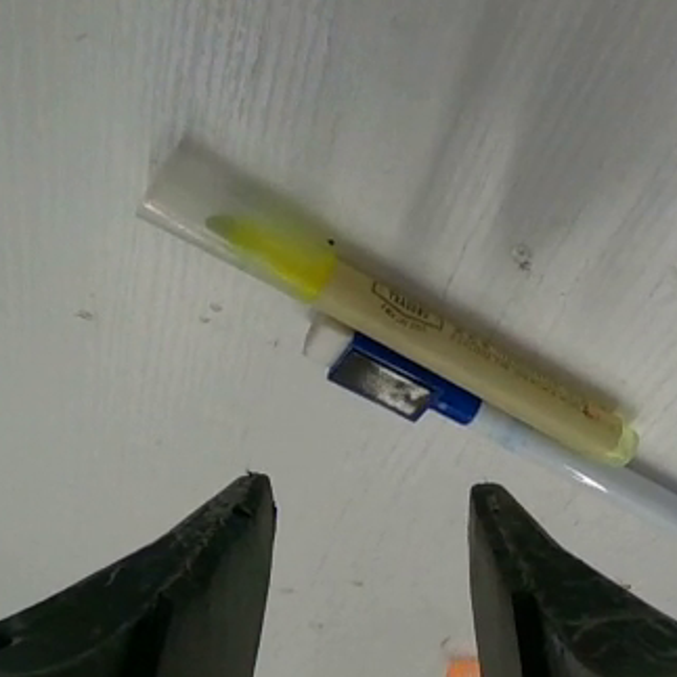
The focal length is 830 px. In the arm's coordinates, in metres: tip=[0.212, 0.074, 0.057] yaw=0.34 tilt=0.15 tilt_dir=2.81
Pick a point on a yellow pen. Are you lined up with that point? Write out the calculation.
Yellow pen: pixel (202, 200)
Going straight down, the gripper lands at: (381, 355)
Offset right in the picture ≈ -0.037 m
Offset up in the picture ≈ 0.027 m
Picture right, in the arm's axes = (cos(yaw), sin(yaw)) = (cos(0.34), sin(0.34)) = (0.943, 0.333)
Picture up, in the arm's axes = (-sin(yaw), cos(yaw)) = (-0.333, 0.943)
Move = offset right · picture right + offset up · picture up = -0.037 · (0.943, 0.333) + 0.027 · (-0.333, 0.943) = (-0.044, 0.013) m
Goal = tip + move = (0.212, 0.074) + (-0.044, 0.013) = (0.168, 0.087) m
Length of the move = √((-0.044)² + 0.013²) = 0.046 m
Lined up (within 0.02 m)? 0.046 ≥ 0.02, so no
